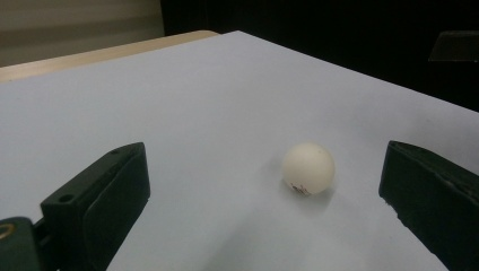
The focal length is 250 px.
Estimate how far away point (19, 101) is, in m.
0.25
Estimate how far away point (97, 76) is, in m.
0.31
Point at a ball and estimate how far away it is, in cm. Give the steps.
Location: (307, 168)
Opposite edges: (308, 142), (308, 195)
Span in pixels = 195 − 142 = 53 px
Physical span ≈ 3.9 cm
Depth = focal length × physical span ÷ span in pixels = 250 × 3.9 ÷ 53 = 18.4 cm
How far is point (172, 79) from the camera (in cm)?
32.8
